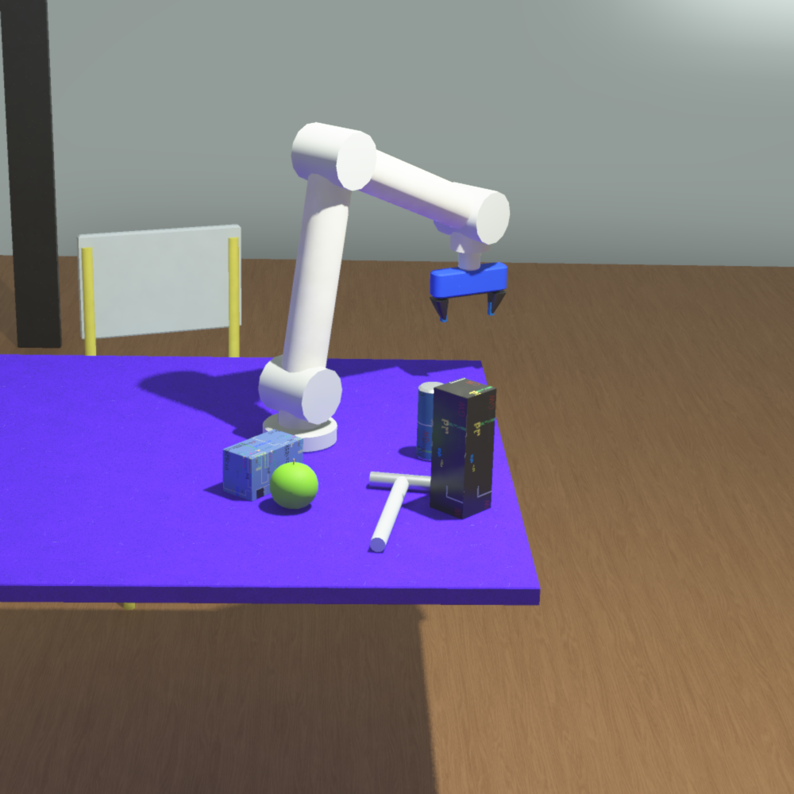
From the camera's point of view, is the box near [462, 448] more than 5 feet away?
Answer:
Yes
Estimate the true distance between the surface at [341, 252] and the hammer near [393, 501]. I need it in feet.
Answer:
1.6 feet
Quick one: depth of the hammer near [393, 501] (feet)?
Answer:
9.2 feet
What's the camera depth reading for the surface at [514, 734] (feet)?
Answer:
12.2 feet
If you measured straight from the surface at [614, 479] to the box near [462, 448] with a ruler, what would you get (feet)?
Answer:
7.9 feet
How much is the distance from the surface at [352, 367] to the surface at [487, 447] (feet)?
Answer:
2.5 feet
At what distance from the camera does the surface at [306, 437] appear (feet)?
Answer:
10.0 feet
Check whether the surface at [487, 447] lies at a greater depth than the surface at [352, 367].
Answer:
No
